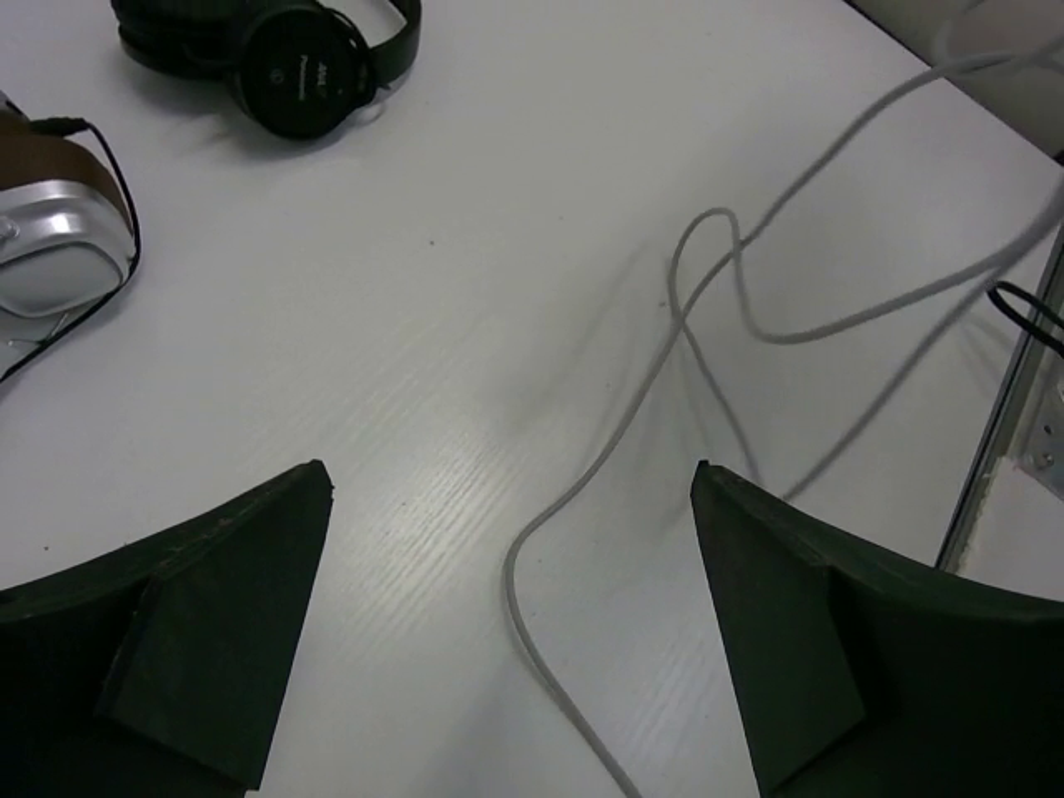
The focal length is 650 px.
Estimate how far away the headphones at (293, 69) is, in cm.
36.3
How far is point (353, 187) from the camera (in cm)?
37.3
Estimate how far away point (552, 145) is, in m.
0.43
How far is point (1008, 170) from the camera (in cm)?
55.8
